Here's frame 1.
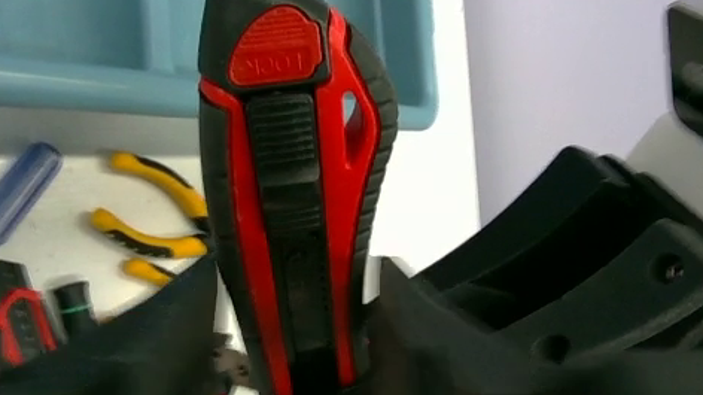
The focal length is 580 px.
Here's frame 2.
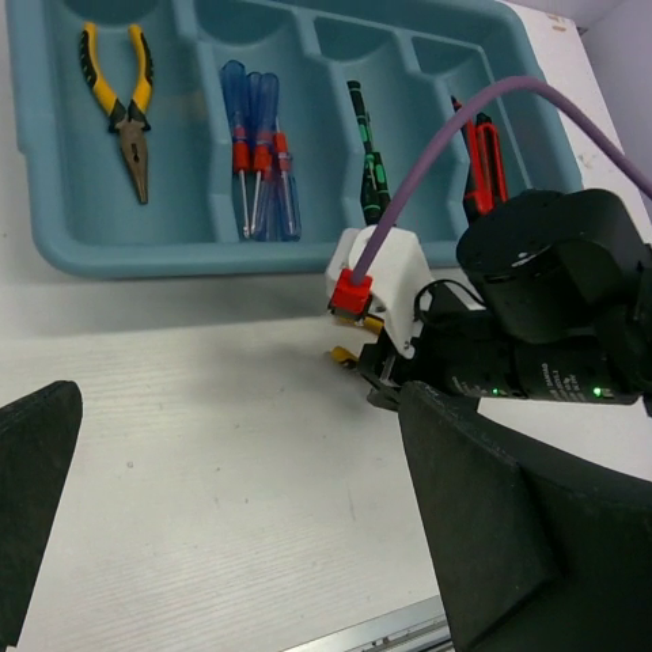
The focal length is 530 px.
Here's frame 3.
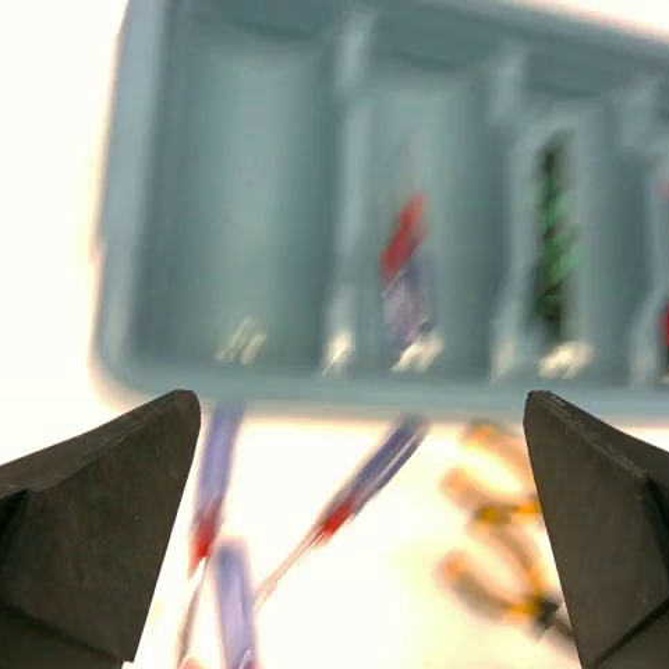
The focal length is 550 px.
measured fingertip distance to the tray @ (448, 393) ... 18 cm
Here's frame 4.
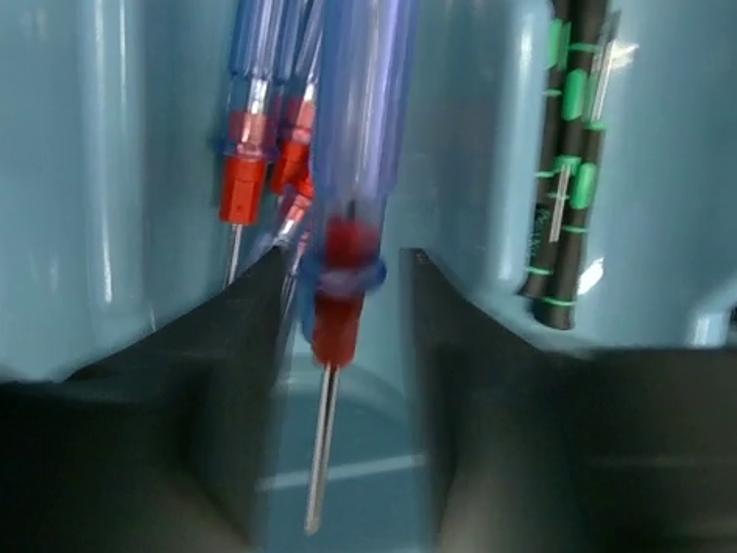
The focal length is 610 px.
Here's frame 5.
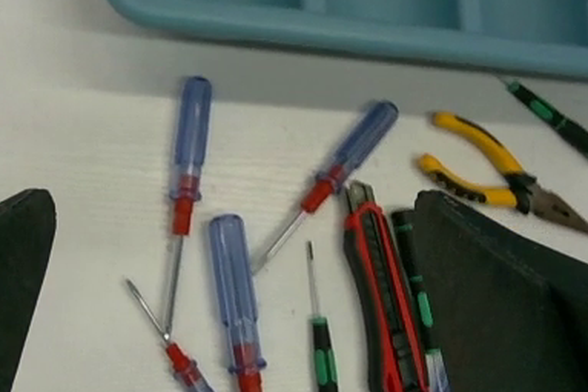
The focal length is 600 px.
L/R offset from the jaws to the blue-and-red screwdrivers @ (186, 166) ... 4 cm left
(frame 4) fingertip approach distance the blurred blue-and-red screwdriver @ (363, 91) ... 1 cm
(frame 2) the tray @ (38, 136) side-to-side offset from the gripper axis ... 13 cm left
